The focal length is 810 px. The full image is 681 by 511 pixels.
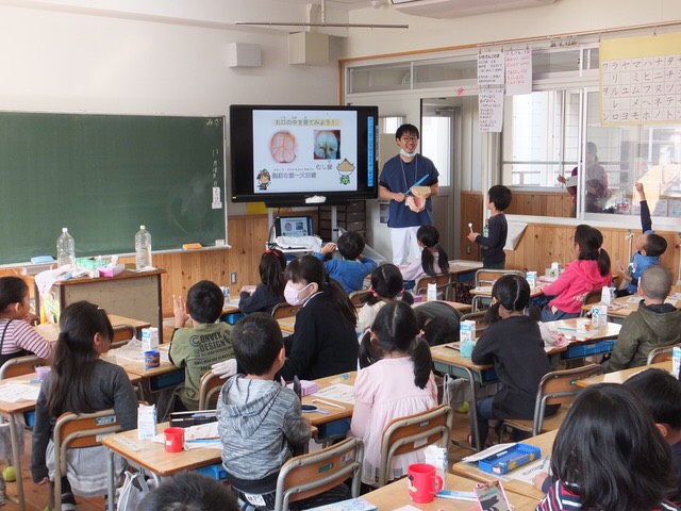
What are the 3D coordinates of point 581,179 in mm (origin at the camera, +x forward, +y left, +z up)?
(8531, -2542, 802)

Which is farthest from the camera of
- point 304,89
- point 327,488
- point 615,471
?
point 304,89

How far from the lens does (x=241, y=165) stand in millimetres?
9078

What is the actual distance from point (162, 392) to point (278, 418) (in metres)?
1.98

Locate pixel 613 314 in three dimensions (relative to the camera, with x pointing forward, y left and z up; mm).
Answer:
(5910, -1994, -431)

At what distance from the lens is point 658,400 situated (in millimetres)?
2406

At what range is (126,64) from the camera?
338 inches

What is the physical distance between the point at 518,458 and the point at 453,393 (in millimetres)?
1716

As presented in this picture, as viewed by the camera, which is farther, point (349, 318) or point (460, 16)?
point (460, 16)

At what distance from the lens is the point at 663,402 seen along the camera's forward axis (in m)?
2.41

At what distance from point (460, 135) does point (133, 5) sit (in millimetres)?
5114

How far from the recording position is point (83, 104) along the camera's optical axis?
27.2 feet

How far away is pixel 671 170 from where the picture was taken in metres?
7.83

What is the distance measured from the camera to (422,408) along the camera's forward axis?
11.9ft

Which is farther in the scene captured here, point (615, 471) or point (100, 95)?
point (100, 95)

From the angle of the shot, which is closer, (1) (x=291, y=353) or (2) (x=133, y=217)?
(1) (x=291, y=353)

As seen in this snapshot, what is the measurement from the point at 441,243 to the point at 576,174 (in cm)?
321

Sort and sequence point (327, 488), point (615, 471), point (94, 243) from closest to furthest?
point (615, 471) < point (327, 488) < point (94, 243)

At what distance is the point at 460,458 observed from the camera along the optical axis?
4984mm

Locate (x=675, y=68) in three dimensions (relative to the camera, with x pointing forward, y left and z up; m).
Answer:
(7.51, -3.11, 1.73)

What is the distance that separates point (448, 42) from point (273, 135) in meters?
2.28

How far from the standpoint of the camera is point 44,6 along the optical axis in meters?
7.89

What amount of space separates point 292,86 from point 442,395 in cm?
610
